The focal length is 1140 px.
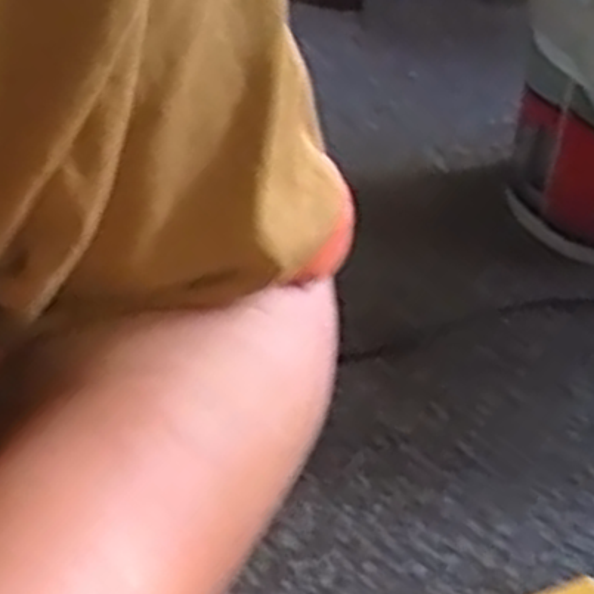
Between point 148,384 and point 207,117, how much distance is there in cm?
5.9

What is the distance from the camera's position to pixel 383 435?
109.8cm

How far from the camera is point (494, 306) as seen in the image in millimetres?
1340

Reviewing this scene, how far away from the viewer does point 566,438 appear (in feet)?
3.73

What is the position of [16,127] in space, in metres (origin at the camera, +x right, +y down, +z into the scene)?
(-0.049, -0.029, 0.201)

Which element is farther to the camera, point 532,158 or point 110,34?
point 532,158

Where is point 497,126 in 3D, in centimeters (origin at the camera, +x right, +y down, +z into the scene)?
(30.2, -25.7, 171.0)

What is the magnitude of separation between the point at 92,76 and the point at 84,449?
0.07 metres

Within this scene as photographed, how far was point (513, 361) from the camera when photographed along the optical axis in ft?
4.07

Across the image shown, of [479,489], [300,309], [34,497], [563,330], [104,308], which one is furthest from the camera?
[563,330]

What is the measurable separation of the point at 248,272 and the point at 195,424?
0.132 ft

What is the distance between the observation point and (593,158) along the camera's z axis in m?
1.28

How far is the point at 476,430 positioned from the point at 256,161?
2.913ft

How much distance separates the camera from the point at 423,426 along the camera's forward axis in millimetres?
1107

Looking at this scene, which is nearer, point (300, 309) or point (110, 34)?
point (110, 34)

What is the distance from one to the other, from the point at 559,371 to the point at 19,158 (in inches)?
42.36

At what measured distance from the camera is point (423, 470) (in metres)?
1.06

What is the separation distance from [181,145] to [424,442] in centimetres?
87.8

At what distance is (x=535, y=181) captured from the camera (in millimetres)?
1372

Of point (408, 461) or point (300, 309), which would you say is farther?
point (408, 461)

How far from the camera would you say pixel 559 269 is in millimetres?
1396

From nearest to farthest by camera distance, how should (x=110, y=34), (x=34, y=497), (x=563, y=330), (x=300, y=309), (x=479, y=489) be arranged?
(x=110, y=34) → (x=34, y=497) → (x=300, y=309) → (x=479, y=489) → (x=563, y=330)

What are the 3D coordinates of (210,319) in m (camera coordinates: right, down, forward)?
(-0.020, 0.005, 0.268)
